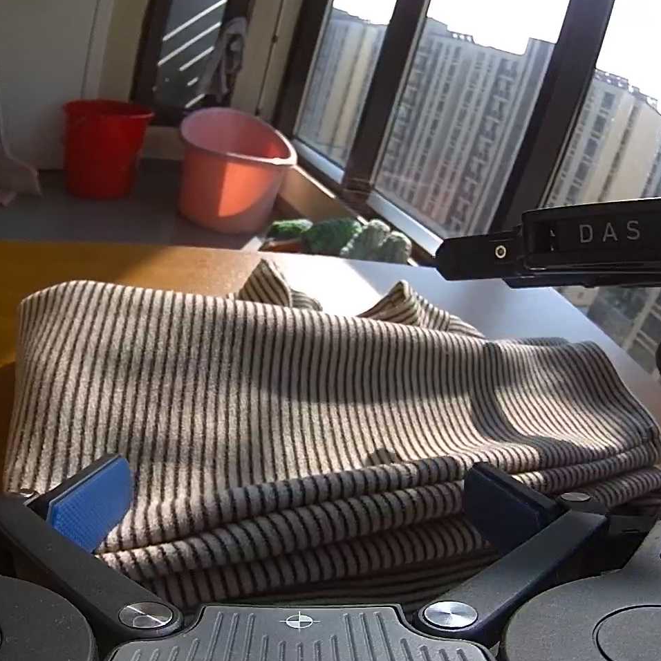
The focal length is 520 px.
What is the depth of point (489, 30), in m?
1.14
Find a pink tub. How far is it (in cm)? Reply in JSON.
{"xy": [235, 159], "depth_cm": 154.2}
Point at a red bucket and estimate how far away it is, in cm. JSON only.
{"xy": [105, 134], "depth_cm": 156.9}
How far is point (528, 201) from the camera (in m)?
1.06
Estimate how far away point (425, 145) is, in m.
1.43
